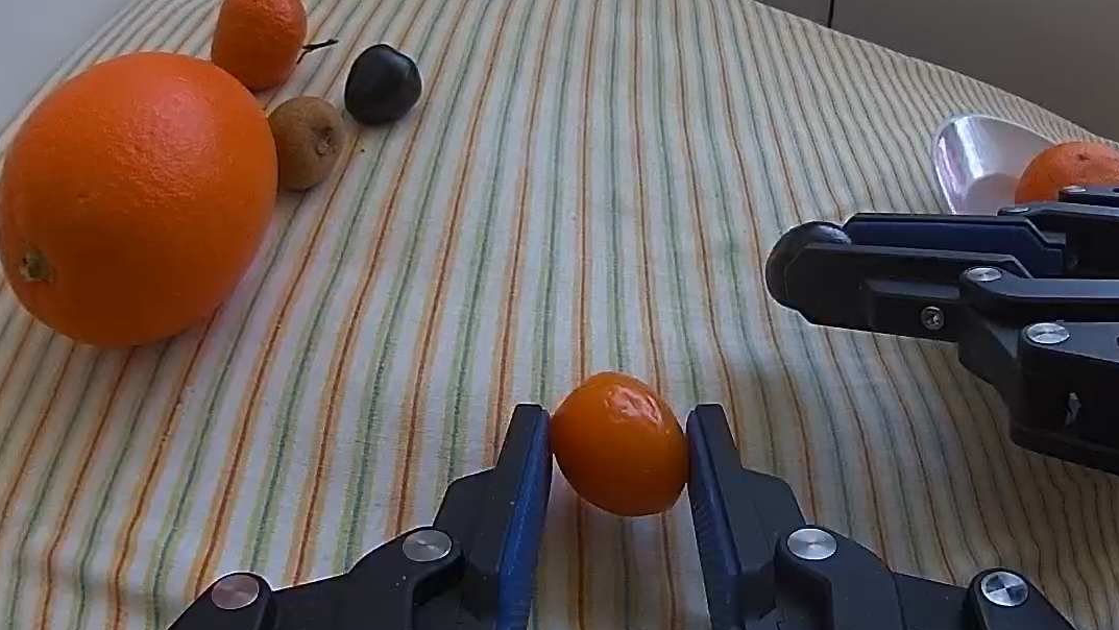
What gripper opening do I need for the small orange kumquat? About 2.9 centimetres, judging by the image.
camera to the striped cloth distance pls Maybe 21.3 centimetres.
Between the small tangerine and the small orange kumquat, which is nearer the lens? It's the small orange kumquat.
Find the depth of the brown fruit. Approximately 16.1 centimetres.
